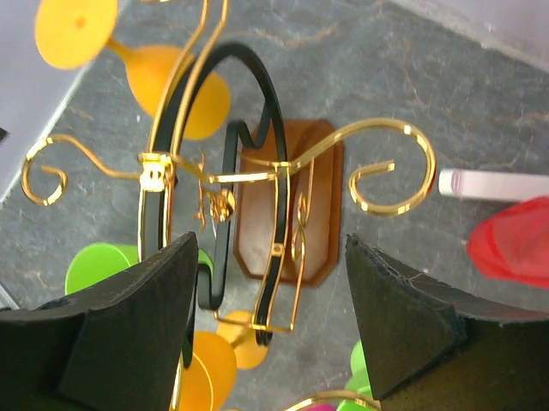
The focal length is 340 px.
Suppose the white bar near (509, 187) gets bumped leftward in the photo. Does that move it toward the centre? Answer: Yes
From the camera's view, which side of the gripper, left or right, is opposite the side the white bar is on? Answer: Left
